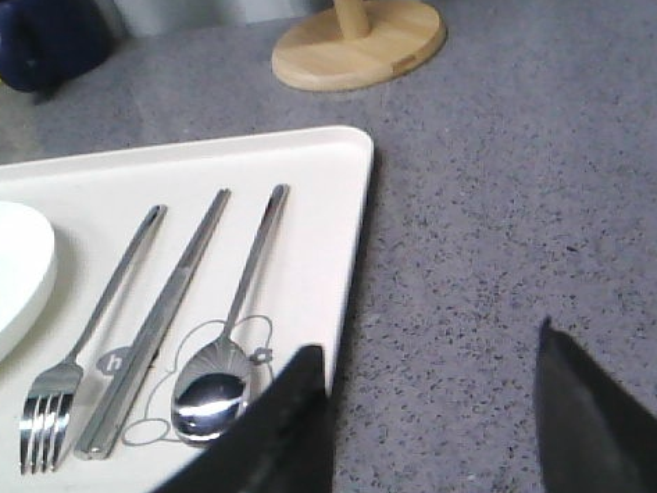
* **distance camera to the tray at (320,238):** 391 millimetres
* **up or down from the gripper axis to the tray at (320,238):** Down
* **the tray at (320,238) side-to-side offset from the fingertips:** Left by 62 millimetres
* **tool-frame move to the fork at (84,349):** Left by 177 millimetres, then down by 125 millimetres, then forward by 206 millimetres
